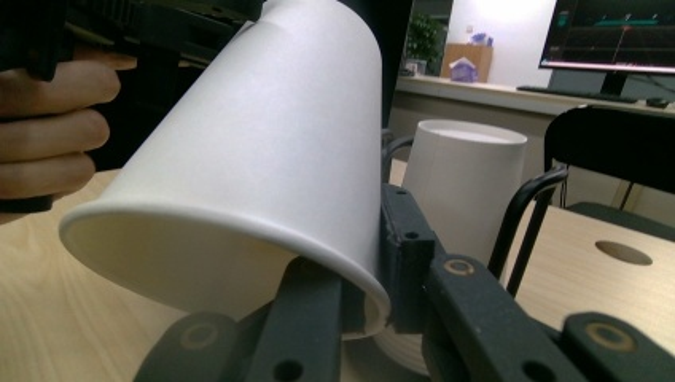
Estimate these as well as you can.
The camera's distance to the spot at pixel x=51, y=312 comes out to 0.231 m.
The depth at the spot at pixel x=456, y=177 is 0.160 m.
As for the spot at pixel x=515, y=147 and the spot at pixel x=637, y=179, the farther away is the spot at pixel x=637, y=179.
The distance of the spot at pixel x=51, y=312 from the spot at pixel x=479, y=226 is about 0.276 m.
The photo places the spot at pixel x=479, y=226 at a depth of 0.163 m.
